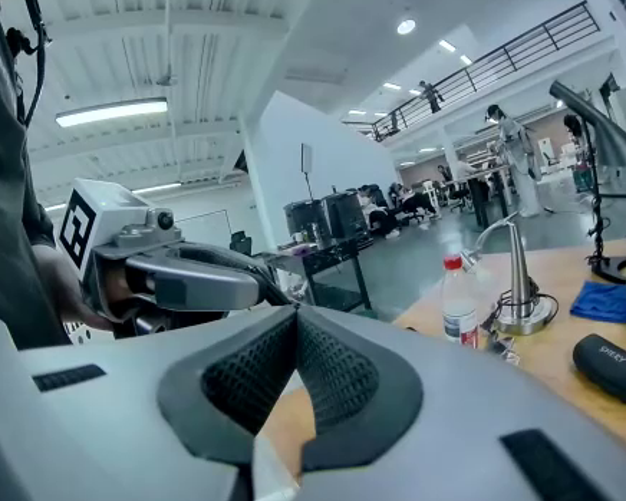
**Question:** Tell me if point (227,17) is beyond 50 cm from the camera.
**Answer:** yes

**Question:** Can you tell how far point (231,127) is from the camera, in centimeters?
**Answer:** 282.9 cm

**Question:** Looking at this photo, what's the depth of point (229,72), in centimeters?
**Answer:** 176.8 cm

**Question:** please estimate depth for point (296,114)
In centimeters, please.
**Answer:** 307.2 cm

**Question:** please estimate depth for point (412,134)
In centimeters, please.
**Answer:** 413.9 cm

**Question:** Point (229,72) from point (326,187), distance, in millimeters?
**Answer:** 2216 mm

